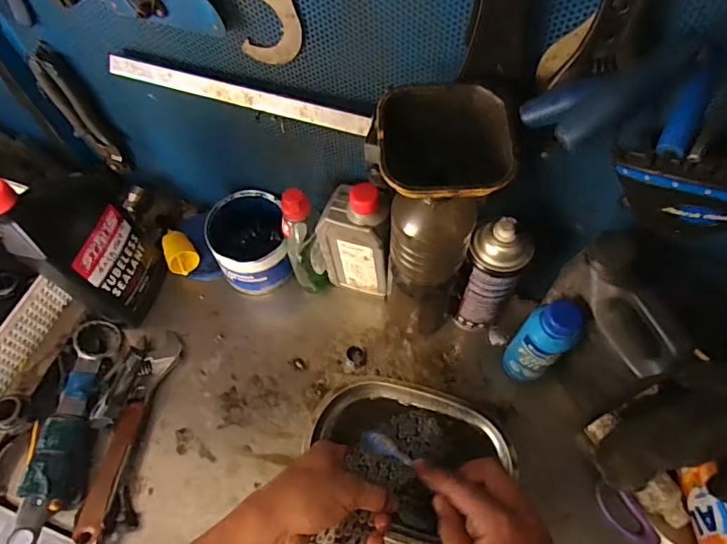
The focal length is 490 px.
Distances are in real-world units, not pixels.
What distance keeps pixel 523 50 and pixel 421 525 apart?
45.2 cm

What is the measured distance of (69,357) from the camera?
23.59 inches

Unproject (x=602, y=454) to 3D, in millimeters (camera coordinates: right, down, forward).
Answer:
(249, 190, 513)

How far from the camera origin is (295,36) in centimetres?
40.8

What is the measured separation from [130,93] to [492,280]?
44.6 centimetres

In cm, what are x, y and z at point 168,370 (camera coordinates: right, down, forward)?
(-23.9, 12.1, 60.4)

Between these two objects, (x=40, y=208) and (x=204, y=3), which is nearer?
(x=204, y=3)

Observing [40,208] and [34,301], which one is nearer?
[40,208]

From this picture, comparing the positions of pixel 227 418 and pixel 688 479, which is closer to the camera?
pixel 688 479

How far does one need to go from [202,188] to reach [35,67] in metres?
0.23

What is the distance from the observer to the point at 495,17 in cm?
35.8

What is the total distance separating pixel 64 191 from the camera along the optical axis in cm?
49.7

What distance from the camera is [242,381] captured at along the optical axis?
59.8cm

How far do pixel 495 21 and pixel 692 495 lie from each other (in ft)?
1.54

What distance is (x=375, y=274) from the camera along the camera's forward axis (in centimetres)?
57.6

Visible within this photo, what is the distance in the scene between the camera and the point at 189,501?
0.53 metres

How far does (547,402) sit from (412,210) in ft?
1.00

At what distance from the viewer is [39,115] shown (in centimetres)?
63.3

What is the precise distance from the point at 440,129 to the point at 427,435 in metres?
0.31

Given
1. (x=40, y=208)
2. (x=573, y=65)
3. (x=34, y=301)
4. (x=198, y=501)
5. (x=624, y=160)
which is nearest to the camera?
(x=573, y=65)

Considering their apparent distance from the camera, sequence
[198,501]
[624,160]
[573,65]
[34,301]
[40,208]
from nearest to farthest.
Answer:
[573,65], [624,160], [40,208], [198,501], [34,301]

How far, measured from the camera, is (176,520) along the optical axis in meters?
0.52

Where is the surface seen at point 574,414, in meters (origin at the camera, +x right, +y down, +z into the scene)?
(0.239, 0.162, 0.558)
